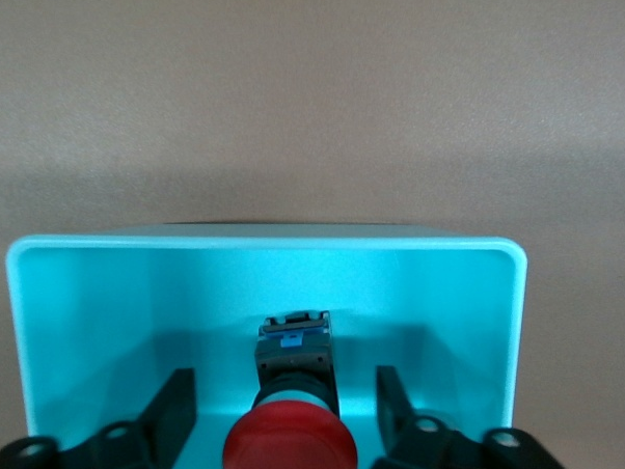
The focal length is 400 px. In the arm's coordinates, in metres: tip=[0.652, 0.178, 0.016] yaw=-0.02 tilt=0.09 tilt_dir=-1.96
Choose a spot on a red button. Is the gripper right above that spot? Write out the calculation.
Red button: pixel (286, 437)
Spot straight below the gripper: (291, 356)
Gap right in the picture ~ 0.006 m
Gap up in the picture ~ 0.018 m (measured in the arm's xy plane; from this camera angle, the point appears below the landing spot)
Picture right, in the arm's axes = (cos(yaw), sin(yaw)) = (cos(-0.02), sin(-0.02)) = (1.000, -0.020)
Picture up, in the arm's axes = (-sin(yaw), cos(yaw)) = (0.020, 1.000)
Move = gap right * picture right + gap up * picture up = 0.006 * (1.000, -0.020) + 0.018 * (0.020, 1.000) = (0.006, 0.018) m
Goal = tip + move = (0.652, 0.178) + (0.006, 0.018) = (0.658, 0.196) m
Distance to move = sqrt(0.006**2 + 0.018**2) = 0.019 m
Lined up (within 0.02 m)? 0.019 < 0.02, so yes
